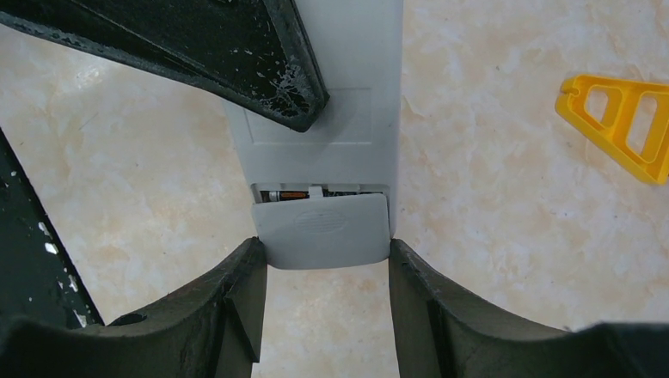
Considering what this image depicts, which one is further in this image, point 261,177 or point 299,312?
point 299,312

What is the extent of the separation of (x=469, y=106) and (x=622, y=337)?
0.33 meters

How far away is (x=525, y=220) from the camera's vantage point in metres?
0.34

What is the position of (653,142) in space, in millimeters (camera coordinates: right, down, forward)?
(307, -45, 351)

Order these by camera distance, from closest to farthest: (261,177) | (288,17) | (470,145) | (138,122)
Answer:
(288,17) → (261,177) → (138,122) → (470,145)

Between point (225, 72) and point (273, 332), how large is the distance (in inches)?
10.69

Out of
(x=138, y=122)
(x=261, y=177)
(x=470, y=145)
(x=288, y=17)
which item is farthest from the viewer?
(x=470, y=145)

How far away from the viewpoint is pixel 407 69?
325 mm

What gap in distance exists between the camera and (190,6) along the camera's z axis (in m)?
0.08

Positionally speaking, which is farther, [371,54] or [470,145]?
[470,145]

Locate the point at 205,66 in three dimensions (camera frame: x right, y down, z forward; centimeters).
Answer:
(-3.2, -3.0, 9.3)

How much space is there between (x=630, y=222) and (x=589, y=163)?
75 mm

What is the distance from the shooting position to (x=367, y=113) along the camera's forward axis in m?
0.11

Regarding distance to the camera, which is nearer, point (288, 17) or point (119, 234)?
point (288, 17)

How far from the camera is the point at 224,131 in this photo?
0.31 meters

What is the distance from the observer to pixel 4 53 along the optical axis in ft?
0.93

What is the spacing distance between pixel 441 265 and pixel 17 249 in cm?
34.7

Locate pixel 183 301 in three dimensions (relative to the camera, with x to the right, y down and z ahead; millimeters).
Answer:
(-34, 25, 83)

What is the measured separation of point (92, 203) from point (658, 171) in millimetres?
502

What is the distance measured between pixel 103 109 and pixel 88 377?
30.7cm

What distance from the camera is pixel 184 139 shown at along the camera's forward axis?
303mm

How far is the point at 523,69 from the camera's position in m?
0.34

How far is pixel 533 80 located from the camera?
34.1 cm
